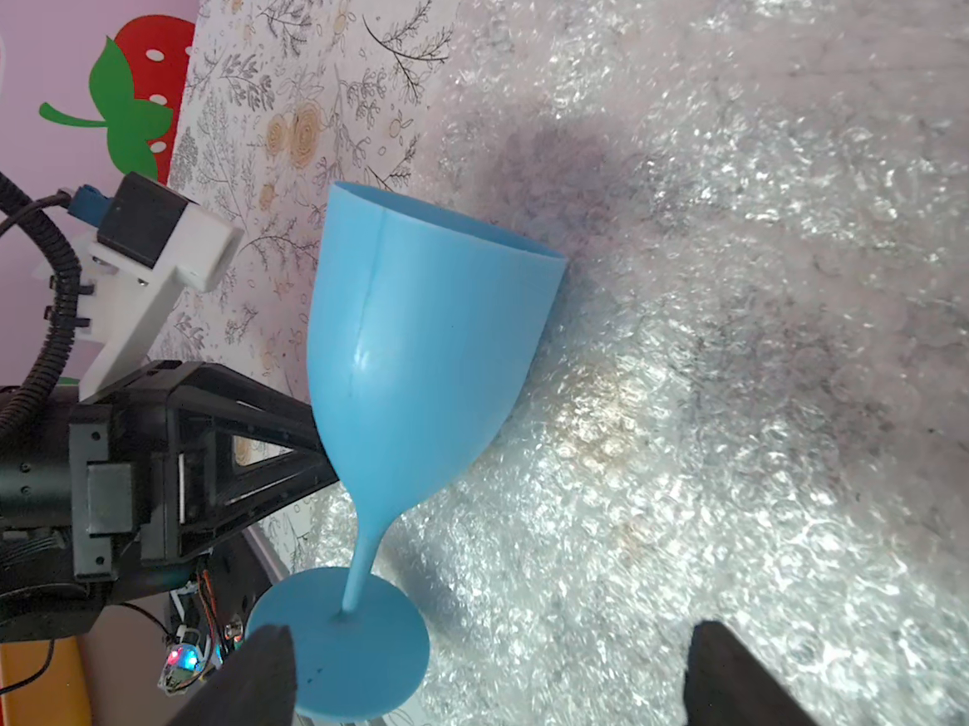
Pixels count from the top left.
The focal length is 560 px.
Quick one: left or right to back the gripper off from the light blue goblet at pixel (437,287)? right
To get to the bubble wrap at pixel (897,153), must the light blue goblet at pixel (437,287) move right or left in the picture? right
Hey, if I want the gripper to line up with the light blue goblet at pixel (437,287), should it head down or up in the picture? up
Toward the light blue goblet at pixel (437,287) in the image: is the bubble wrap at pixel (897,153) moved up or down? down
